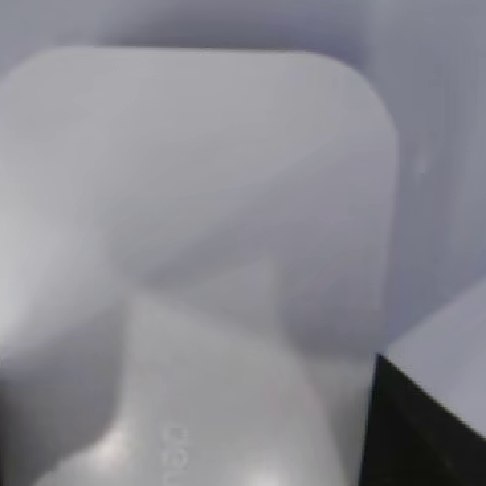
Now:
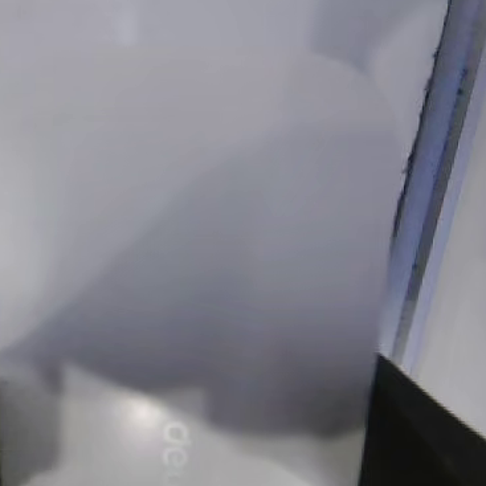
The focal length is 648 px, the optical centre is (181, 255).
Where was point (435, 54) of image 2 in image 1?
out of view
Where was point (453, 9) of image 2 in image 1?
out of view
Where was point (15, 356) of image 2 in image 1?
moved
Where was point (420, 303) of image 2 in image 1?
out of view
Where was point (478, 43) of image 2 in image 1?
out of view
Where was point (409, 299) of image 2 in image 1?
out of view
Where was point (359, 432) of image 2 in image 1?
on the gripper
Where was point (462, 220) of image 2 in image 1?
out of view
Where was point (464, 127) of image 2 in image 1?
out of view
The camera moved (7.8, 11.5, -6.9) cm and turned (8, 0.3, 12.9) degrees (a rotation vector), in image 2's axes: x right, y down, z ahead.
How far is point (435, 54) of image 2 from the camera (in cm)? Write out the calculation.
Same point in image 1: out of view, so can't triangulate
Estimated depth ≈ 21.2 cm
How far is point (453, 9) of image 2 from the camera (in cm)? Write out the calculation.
Same point in image 1: out of view, so can't triangulate
Estimated depth ≈ 21.0 cm
